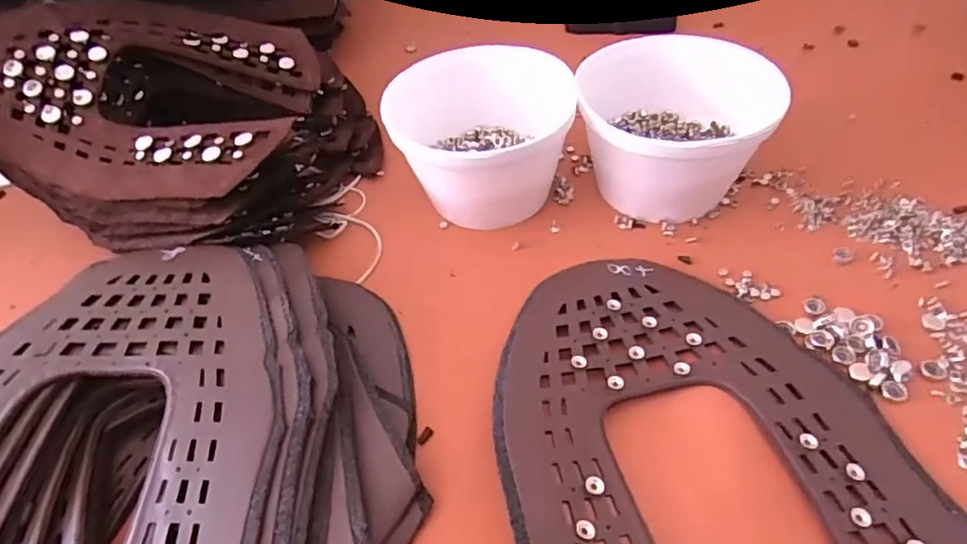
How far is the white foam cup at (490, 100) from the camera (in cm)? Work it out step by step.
Opposite edges: (379, 114), (575, 114)
True size ≈ 13.8 cm
Size in pixels = 575 - 379 = 196 px
Focal length ≈ 580 px
Depth = focal length · true size / size in pixels = 580 · 13.8 / 196 = 40.8 cm
